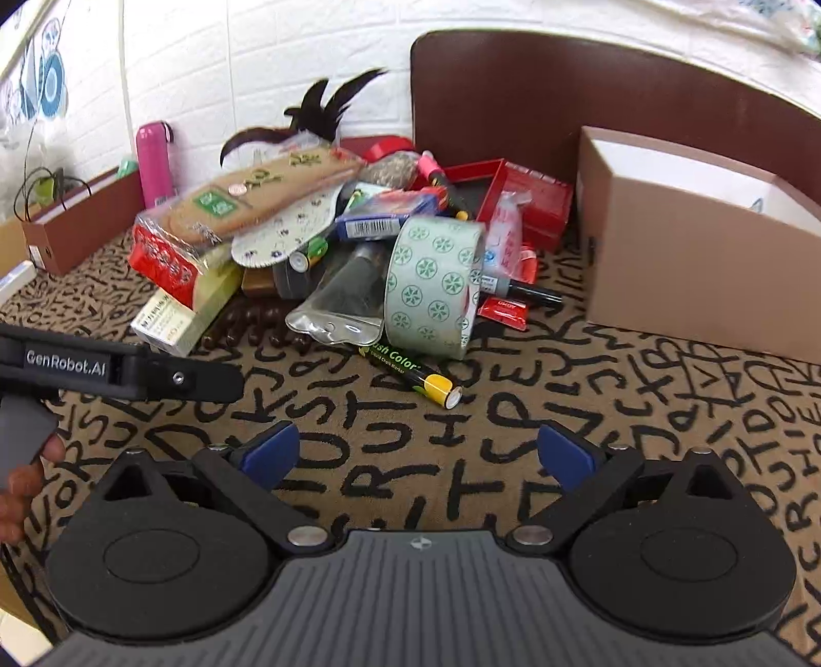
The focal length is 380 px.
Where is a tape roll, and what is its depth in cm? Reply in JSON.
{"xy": [436, 282], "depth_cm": 20.3}
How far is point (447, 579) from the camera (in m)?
0.05
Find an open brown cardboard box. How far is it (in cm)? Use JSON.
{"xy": [693, 257], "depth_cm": 21.0}
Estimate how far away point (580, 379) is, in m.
0.22
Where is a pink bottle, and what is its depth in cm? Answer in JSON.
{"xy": [154, 159], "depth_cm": 52.6}
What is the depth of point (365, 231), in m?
0.26
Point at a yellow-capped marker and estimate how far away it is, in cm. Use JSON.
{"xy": [411, 372], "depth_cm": 22.4}
